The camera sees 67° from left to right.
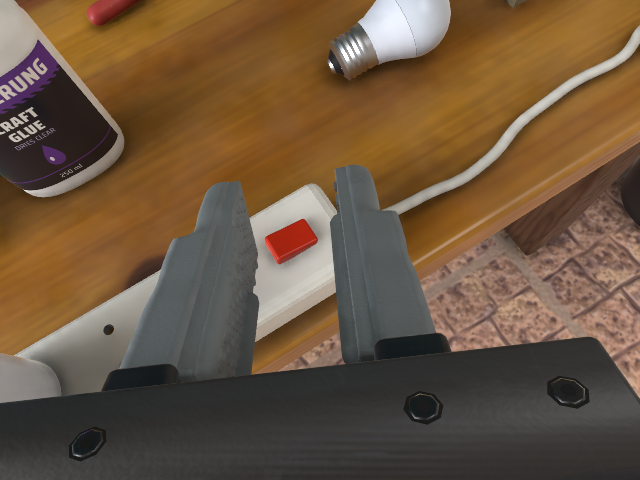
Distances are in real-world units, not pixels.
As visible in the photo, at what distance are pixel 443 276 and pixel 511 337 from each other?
0.181 meters

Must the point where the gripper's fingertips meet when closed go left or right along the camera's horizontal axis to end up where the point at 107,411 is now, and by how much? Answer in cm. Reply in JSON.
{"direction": "left", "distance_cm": 2.1}

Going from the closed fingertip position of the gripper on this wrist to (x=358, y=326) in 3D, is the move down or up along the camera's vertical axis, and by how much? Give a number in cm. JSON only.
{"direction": "down", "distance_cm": 2.4}

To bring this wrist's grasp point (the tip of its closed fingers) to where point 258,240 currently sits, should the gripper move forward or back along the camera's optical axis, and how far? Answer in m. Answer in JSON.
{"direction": "forward", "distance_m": 0.077}

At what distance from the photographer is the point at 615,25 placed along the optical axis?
0.296 meters

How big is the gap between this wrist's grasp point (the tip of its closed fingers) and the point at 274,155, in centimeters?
13.8

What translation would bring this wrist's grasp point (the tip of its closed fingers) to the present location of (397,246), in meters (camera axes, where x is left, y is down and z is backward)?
(-0.025, 0.010, 0.047)

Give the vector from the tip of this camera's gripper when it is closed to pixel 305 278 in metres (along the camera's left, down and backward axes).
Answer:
(-0.002, 0.026, -0.068)

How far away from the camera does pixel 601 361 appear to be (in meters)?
0.062

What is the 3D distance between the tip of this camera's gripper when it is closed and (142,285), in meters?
0.110

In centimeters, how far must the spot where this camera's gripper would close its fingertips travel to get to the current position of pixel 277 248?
6.9

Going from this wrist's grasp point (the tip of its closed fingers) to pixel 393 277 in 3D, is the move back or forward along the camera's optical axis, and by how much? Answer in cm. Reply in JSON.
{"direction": "back", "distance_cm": 5.6}

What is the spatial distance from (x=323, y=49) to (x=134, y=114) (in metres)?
0.127

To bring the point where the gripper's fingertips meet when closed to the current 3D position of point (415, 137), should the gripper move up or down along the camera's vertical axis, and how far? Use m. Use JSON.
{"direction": "up", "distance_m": 0.051}

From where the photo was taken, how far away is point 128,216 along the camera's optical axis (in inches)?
10.93

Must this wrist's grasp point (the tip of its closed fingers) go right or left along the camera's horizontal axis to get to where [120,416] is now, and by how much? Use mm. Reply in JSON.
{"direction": "left", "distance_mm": 19}

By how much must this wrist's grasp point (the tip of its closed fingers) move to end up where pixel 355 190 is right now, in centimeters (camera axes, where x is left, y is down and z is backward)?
(-1.8, -0.5, 2.4)

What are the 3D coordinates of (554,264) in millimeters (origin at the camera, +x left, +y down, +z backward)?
(-499, 52, -1024)

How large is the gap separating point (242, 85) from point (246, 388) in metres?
0.270

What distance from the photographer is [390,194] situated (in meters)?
0.268
